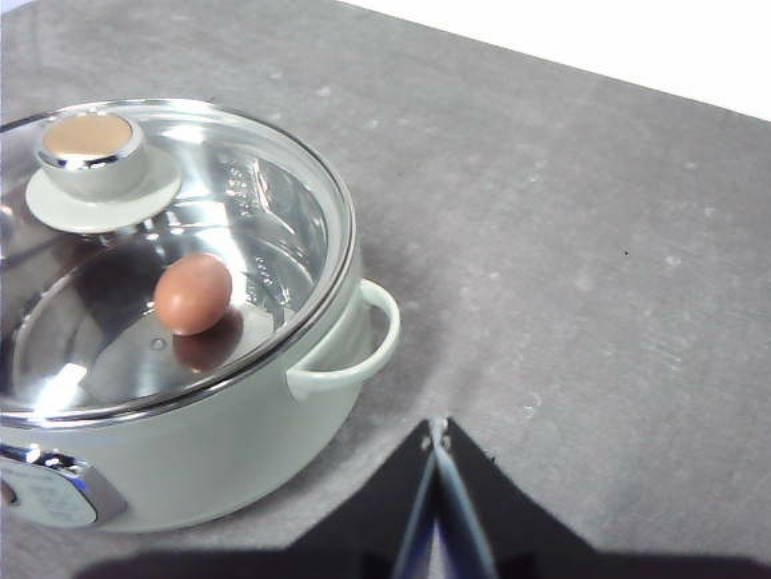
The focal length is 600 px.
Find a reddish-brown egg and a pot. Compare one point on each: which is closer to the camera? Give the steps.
Reddish-brown egg: at (194, 295), depth ≈ 36.5 cm
Pot: at (202, 455), depth ≈ 29.0 cm
Comparison: 29.0 < 36.5
Answer: pot
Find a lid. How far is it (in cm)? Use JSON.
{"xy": [175, 255], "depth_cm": 41.1}
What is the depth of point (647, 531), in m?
0.372
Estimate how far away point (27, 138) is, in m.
0.340
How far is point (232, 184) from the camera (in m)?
0.398
